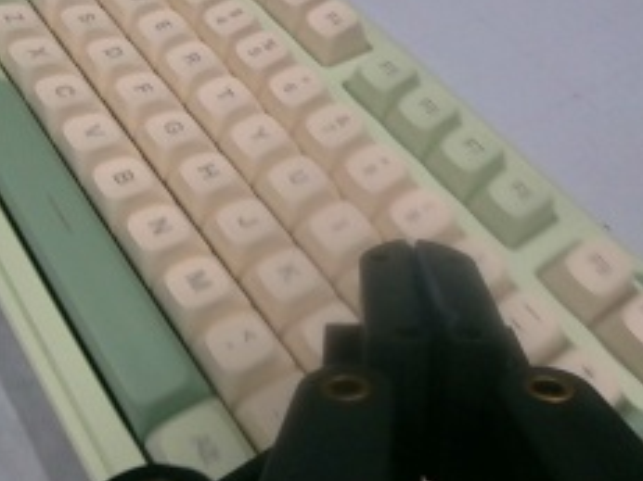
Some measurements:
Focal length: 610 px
Is the camera more than 8 cm away from the keyboard at (232, 193)?
yes

How much distance separates the camera from point (288, 376)? [cm] Tell me briefly.
Point (288, 376) lies at roughly 13.1 cm from the camera.

closer one? point (496, 79) / point (190, 248)
Tell me briefly.
In the depth comparison of point (496, 79) and point (190, 248), the closer one is point (190, 248).

Next, the distance between point (98, 457) and the keyboard at (232, 193). [cm] Tell me briefly.
Point (98, 457) and the keyboard at (232, 193) are 7.1 cm apart.

Which is the closer of the two, point (118, 107) or point (549, 51)? Tell me briefly.
Of the two, point (118, 107) and point (549, 51), the one nearest the camera is point (118, 107).

Could you work out the distance between point (496, 79) and point (288, 376)? [cm] Tell me briefly.
Straight-line distance, point (496, 79) to point (288, 376): 17.7 cm.

How far is point (221, 187) from where the picture was taken? [cm] Tell me briefly.
The z-distance from the camera to point (221, 187) is 16.1 cm.

